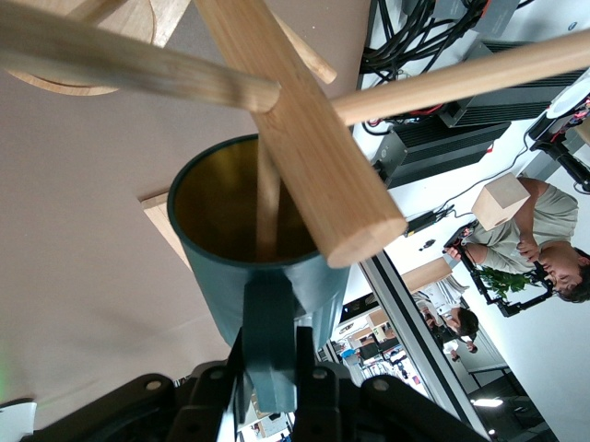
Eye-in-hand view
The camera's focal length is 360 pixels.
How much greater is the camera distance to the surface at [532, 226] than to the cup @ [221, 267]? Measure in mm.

1486 mm

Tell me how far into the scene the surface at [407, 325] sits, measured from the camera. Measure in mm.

551 mm

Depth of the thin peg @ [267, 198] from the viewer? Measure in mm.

128 mm

